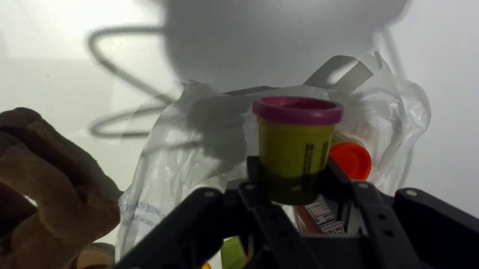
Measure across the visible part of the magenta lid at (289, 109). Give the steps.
Actual size ~ 4.7 cm
Endpoints: (252, 107), (342, 114)
Apparent size = sqrt((342 - 252)**2 + (114 - 107)**2) = 90 px
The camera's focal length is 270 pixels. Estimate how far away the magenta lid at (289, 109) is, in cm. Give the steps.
Depth = focal length * actual size / apparent size = 270 * 4.7 / 90 = 14.1 cm
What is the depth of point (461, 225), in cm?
9.8
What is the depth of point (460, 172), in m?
0.365
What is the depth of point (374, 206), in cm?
10.3
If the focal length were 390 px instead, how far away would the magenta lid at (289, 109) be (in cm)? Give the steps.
Depth = focal length * actual size / apparent size = 390 * 4.7 / 90 = 20.4 cm
